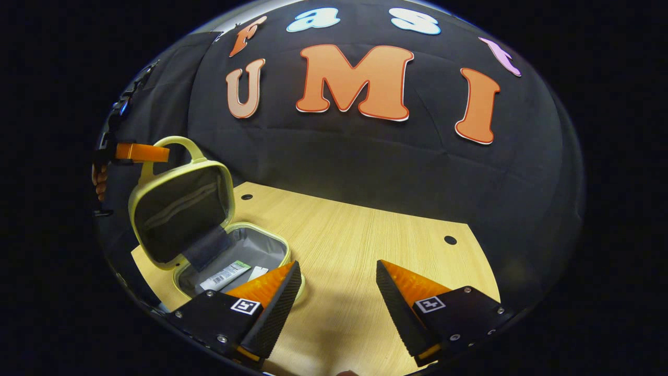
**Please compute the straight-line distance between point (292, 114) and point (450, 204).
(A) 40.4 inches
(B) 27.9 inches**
B

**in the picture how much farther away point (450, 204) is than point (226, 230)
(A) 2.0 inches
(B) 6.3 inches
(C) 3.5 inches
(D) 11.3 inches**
B

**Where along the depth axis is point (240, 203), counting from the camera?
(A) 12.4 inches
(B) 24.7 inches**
B

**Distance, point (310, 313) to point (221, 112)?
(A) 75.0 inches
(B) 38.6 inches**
B

